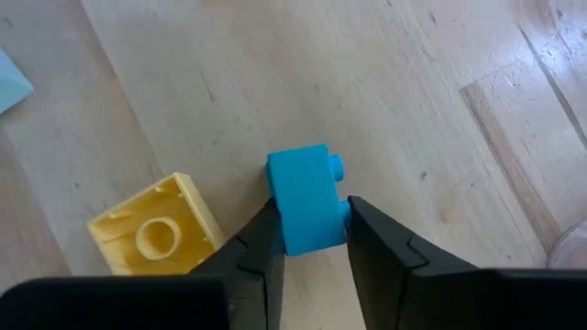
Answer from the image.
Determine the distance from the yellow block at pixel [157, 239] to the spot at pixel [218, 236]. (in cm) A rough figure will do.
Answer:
2 cm
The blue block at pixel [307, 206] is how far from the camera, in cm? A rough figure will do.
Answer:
9 cm
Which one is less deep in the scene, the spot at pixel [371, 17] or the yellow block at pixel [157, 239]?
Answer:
The yellow block at pixel [157, 239]
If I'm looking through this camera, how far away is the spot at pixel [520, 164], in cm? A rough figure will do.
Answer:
13 cm
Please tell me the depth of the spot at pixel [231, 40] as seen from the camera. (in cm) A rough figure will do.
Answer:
13 cm
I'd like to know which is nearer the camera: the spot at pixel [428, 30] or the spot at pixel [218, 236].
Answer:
The spot at pixel [218, 236]
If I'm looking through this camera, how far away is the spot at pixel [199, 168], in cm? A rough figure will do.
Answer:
12 cm
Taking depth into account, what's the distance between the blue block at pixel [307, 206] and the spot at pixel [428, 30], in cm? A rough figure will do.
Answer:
10 cm
